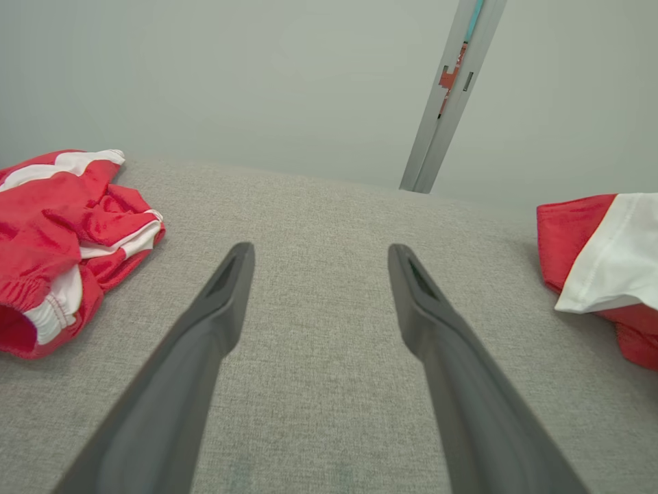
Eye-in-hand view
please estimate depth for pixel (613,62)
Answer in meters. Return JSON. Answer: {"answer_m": 0.625}
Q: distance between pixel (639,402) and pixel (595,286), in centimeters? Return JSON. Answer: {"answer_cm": 8.4}
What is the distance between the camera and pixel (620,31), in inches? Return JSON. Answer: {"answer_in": 23.5}
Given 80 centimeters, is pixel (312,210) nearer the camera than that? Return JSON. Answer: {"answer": true}
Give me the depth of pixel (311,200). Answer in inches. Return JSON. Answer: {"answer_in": 14.5}
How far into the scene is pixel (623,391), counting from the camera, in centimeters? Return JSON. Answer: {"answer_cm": 23.3}
